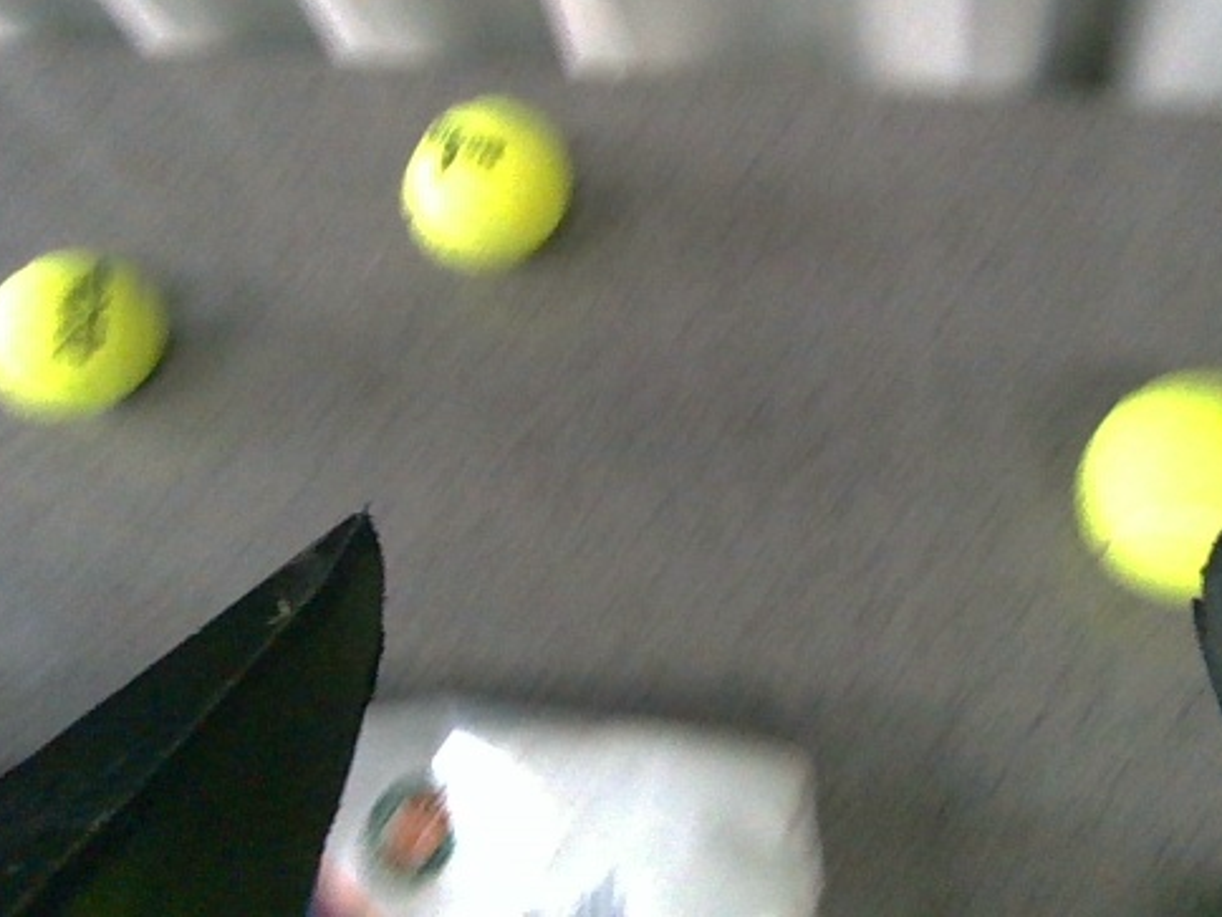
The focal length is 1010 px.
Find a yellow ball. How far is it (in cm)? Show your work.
Pixel: (486, 185)
Endpoints: (429, 128), (542, 240)
Span in pixels = sqrt((542 - 429)^2 + (240 - 128)^2) = 159 px
Actual span ≈ 6.8 cm
Depth = focal length * actual span / span in pixels = 1010 * 6.8 / 159 = 43.2 cm
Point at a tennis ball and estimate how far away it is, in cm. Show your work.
Pixel: (71, 334)
Endpoints: (8, 280), (124, 396)
Span in pixels = sqrt((124 - 8)^2 + (396 - 280)^2) = 164 px
Actual span ≈ 6.6 cm
Depth = focal length * actual span / span in pixels = 1010 * 6.6 / 164 = 40.6 cm
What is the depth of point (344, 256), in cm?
49.0
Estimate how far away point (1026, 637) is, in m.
0.334
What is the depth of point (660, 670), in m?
0.349
